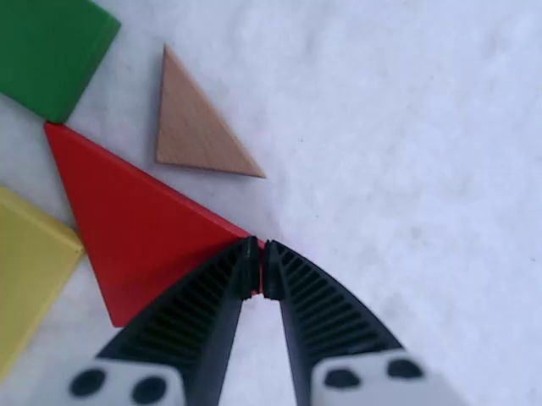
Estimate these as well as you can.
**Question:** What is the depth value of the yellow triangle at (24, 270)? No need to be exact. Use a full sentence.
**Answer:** The camera is separated from the yellow triangle at (24, 270) by 0.12 meters.

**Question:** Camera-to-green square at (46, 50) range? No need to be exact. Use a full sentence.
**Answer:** The estimated depth of the green square at (46, 50) from the camera is 0.11 meters.

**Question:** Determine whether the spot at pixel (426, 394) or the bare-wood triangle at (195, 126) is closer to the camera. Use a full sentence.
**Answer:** Looking at the spot at pixel (426, 394) and the bare-wood triangle at (195, 126), what sits nearer the lens is the spot at pixel (426, 394).

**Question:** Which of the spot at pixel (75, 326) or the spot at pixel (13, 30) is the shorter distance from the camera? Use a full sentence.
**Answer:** Out of the spot at pixel (75, 326) and the spot at pixel (13, 30), closest to the camera is the spot at pixel (13, 30).

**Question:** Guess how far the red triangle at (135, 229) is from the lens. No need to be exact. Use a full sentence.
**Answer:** The distance between the lens and the red triangle at (135, 229) is 0.12 meters.

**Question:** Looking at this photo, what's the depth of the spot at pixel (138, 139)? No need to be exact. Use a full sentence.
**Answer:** From where the picture was taken, the spot at pixel (138, 139) is about 0.12 meters away.

